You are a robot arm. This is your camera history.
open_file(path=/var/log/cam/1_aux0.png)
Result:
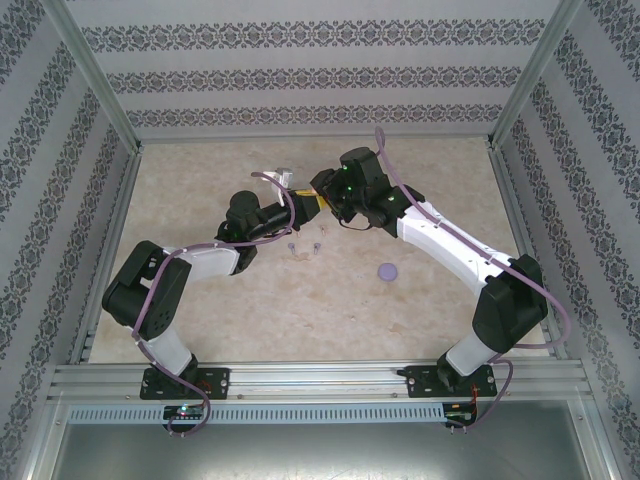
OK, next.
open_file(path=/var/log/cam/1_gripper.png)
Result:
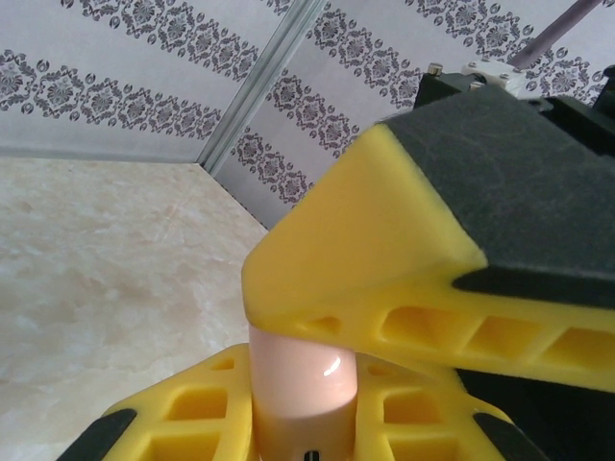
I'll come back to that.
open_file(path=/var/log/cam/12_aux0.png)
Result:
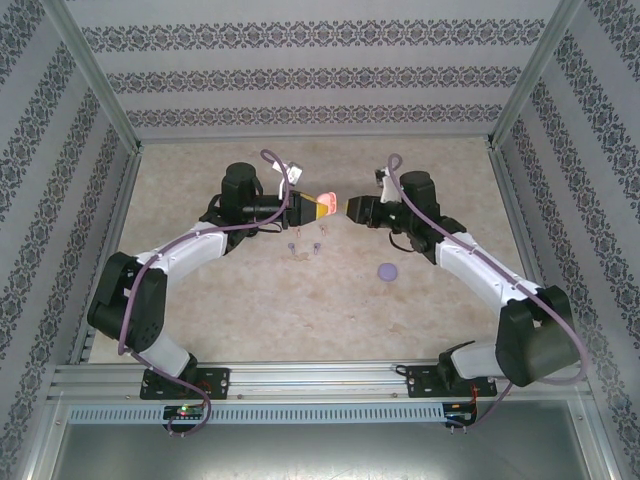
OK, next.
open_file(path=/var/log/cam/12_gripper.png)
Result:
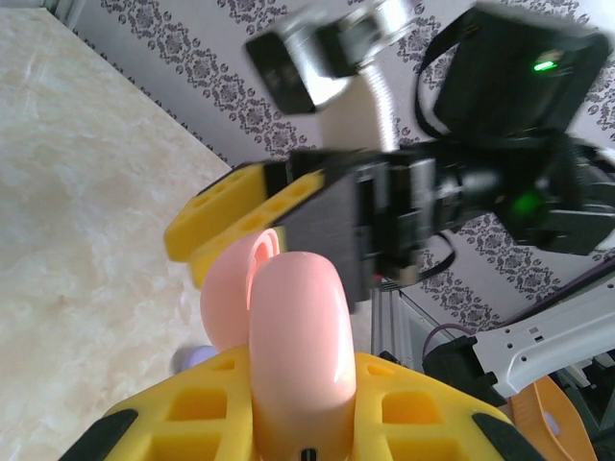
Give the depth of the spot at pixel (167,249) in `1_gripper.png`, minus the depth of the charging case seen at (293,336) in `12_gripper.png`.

406 mm

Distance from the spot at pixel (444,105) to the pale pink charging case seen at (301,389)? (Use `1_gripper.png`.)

55 mm

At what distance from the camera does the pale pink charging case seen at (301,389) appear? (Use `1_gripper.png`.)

63 mm

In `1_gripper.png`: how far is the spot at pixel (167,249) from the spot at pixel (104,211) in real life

86 mm

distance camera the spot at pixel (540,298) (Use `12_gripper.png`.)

722 mm

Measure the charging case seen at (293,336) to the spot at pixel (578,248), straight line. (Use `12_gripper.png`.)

234 mm

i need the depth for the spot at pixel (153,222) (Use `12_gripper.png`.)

441 mm

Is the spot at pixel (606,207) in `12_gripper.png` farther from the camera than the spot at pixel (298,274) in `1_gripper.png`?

Yes

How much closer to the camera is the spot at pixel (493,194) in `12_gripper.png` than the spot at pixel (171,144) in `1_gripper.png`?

462 mm

